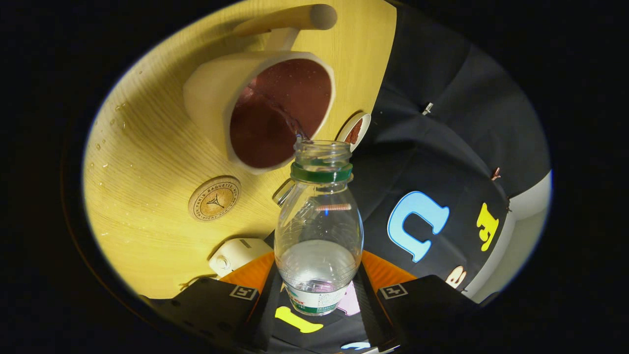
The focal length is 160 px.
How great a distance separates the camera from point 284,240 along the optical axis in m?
0.086

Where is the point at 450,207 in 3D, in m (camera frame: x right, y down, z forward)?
(0.699, 0.147, 0.637)

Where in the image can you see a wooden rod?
[295,18]

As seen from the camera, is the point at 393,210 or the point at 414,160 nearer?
the point at 393,210

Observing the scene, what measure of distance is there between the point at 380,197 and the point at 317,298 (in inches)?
25.48

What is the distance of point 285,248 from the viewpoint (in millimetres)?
85

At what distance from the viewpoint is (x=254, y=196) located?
296 millimetres

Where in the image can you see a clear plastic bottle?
[318, 231]

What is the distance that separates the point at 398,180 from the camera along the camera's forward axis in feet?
2.309

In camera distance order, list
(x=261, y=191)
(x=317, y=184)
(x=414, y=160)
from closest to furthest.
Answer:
(x=317, y=184)
(x=261, y=191)
(x=414, y=160)

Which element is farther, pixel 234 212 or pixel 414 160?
pixel 414 160

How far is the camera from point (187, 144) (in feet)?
0.377

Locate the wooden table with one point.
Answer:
(147,147)

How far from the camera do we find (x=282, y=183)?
366 mm

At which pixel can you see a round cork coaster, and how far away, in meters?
(214, 198), 0.191 meters

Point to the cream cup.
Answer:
(216, 93)

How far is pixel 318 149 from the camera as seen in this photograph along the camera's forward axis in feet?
0.243

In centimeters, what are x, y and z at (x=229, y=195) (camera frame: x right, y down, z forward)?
(-13.6, 2.1, 21.7)

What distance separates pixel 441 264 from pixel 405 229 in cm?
34.9

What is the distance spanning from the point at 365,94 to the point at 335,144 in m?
0.457

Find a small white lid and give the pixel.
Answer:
[355,131]

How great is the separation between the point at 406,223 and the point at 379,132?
572 millimetres

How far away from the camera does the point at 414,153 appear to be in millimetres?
763
